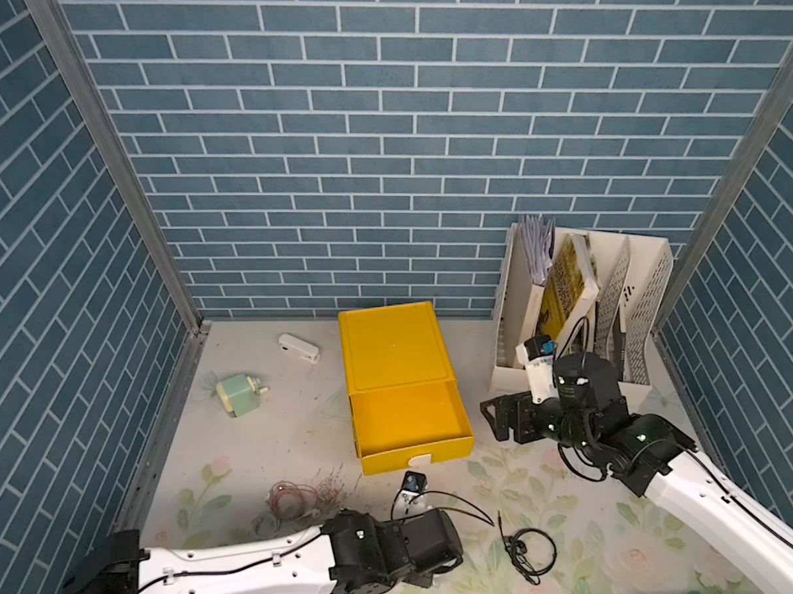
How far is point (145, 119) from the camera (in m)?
0.889
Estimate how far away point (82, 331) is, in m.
0.848
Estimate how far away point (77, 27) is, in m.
0.774
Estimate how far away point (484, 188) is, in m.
0.992
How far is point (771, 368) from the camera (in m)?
0.887
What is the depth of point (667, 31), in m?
0.783
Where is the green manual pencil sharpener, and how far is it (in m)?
(240, 393), 0.997 m
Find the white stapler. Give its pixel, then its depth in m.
(289, 343), 1.151 m
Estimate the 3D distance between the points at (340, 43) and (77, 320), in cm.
64.1
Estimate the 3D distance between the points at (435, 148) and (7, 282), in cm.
72.6
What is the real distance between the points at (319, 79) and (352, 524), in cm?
73.4
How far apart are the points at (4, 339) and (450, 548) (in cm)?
67.4
